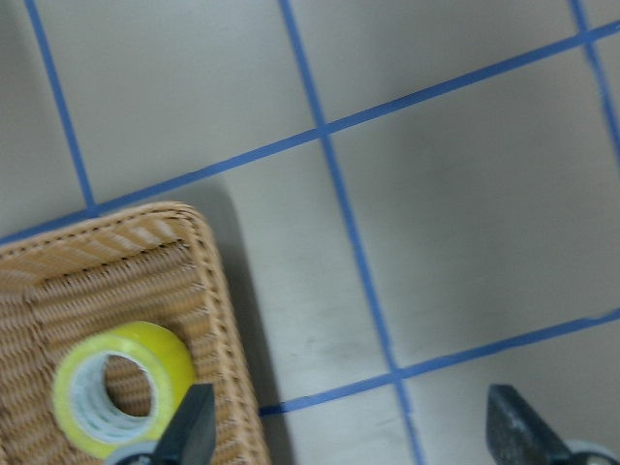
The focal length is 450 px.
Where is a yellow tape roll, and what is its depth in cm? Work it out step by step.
Pixel: (93, 423)
Edges: (104, 333), (141, 440)
Size in pixels = sqrt((141 - 104)^2 + (440 - 333)^2) = 113 px
True size: about 10.0 cm
Distance from the camera = focal length * true size / size in pixels = 450 * 10.0 / 113 = 39.8 cm
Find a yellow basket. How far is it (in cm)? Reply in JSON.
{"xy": [91, 276], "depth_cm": 45.1}
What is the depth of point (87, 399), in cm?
41.7
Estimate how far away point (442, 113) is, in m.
0.420
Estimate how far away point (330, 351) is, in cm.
43.8
